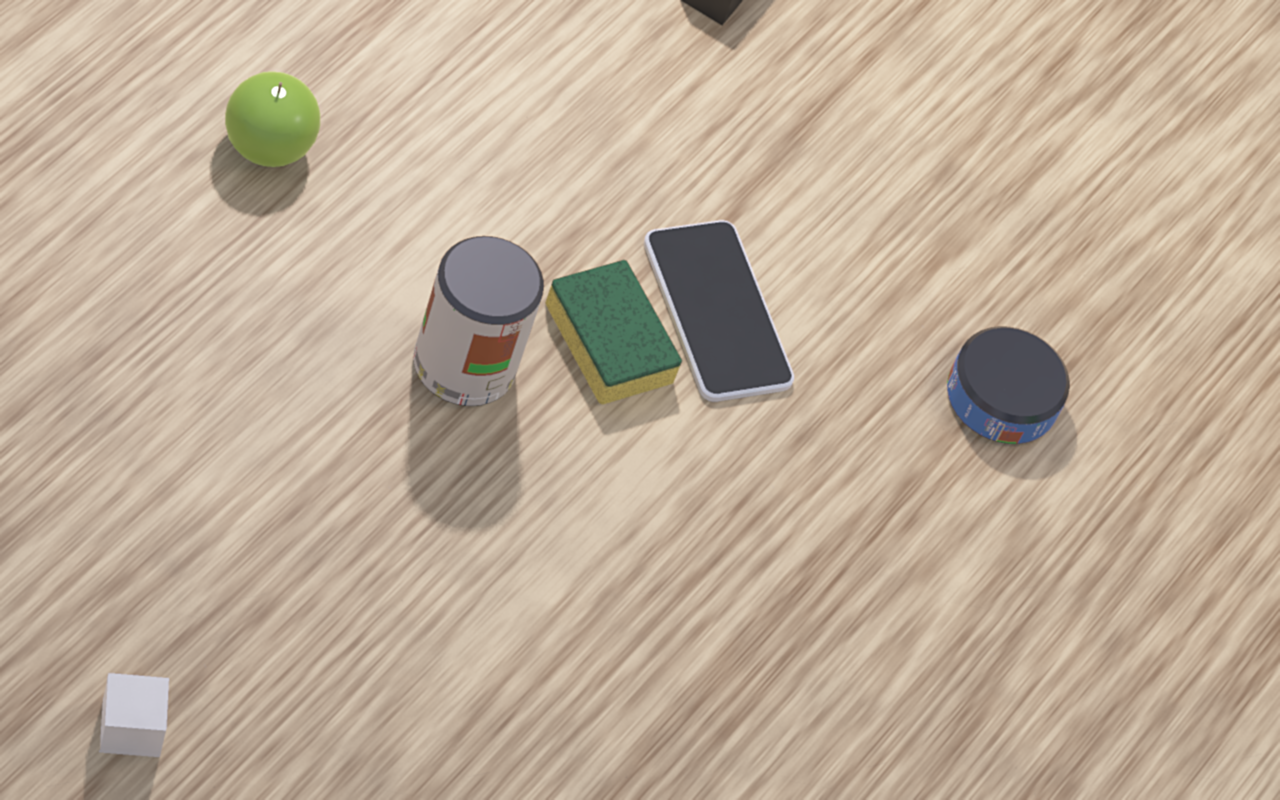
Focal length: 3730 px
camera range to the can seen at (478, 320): 2.5 m
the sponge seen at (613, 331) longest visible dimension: 0.1 m
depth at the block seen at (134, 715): 2.4 m
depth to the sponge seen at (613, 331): 2.6 m
